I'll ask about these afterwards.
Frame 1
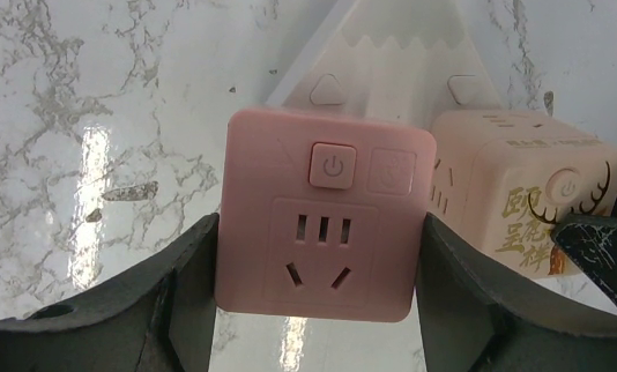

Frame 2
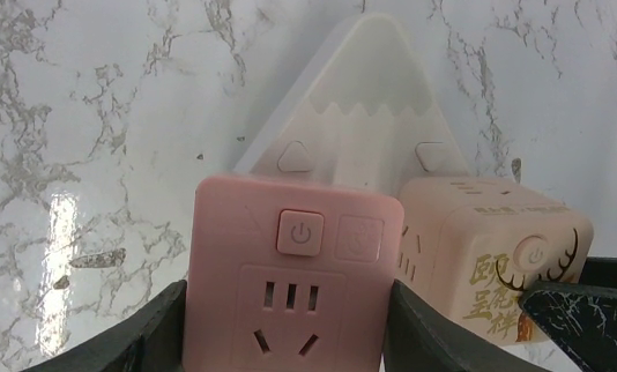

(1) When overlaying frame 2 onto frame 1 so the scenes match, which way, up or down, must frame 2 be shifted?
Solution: up
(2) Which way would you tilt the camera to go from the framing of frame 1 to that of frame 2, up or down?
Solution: up
